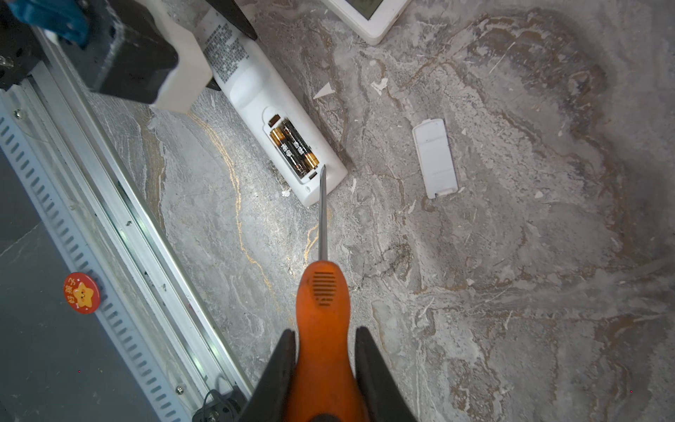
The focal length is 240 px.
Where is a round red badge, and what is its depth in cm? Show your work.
Location: (81, 289)
Edge pixels: (66, 277), (97, 308)
Apparent size = sqrt((97 - 66)**2 + (308 - 277)**2) = 44 px
True size ~ 4.9 cm
Distance from the camera = focal length * true size / apparent size = 240 * 4.9 / 44 = 26.7 cm
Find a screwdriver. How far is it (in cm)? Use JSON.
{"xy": [324, 394], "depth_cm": 6.5}
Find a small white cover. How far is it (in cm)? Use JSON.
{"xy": [430, 135], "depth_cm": 19.8}
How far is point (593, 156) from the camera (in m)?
0.183
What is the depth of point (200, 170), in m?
0.242
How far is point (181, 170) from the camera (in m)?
0.246
